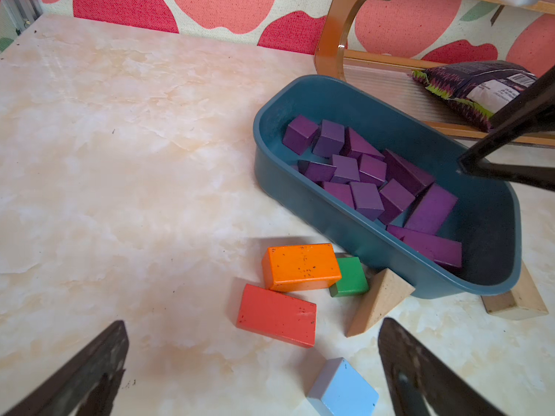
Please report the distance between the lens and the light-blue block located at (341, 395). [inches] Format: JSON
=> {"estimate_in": 6.3}
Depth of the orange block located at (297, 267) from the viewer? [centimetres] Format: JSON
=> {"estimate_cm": 20.2}
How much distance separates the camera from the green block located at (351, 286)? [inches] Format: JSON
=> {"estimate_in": 8.4}
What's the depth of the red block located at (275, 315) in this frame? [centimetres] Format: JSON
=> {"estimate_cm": 19.1}
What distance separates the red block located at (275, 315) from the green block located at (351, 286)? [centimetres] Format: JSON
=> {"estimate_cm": 7.2}
